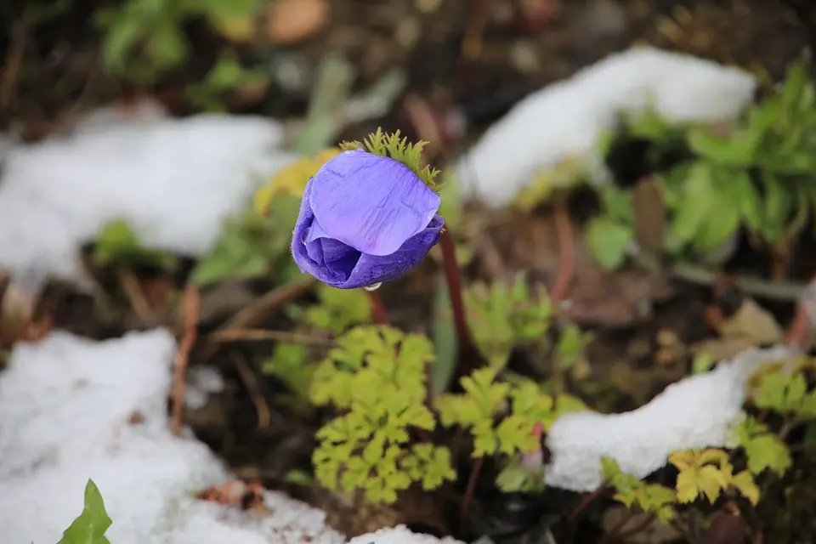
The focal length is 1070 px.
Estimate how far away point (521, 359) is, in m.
0.38
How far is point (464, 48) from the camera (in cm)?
48.5
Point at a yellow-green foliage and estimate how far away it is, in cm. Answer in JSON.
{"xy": [377, 415], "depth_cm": 31.1}
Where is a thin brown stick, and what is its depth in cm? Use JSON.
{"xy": [184, 353], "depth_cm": 37.0}
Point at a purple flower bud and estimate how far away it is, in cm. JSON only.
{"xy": [365, 222], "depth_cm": 27.7}
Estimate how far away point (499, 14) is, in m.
0.49
